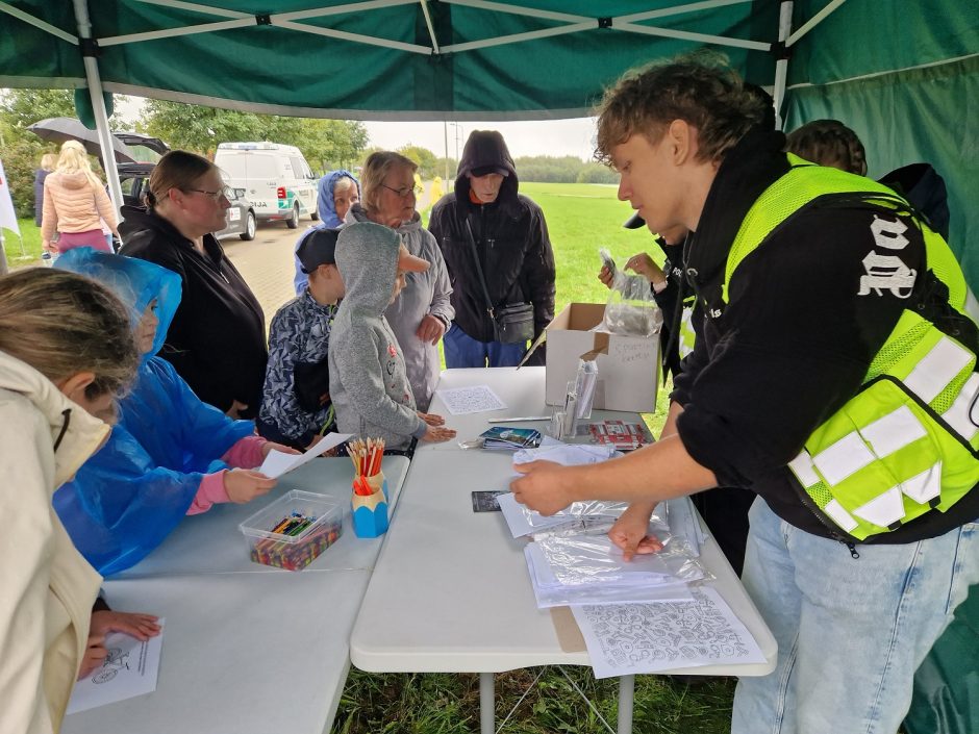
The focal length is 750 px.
**Question:** I need to know which of the person wearing glasses located at x=205, y=279 and the black shoulder bag located at x=509, y=313 is farther from the camera.
**Answer:** the black shoulder bag

**Question:** What does the cardboard box located at x=609, y=356 measure lengthwise (meters)?
**Answer:** approx. 0.34 metres

**Question:** Need depth of the plastic container with crayons from the camera. Use meters.
**Answer:** approx. 1.47 metres

**Question:** How much does the plastic container with crayons measure along its longest side (meters)?
**Answer:** approx. 0.20 metres

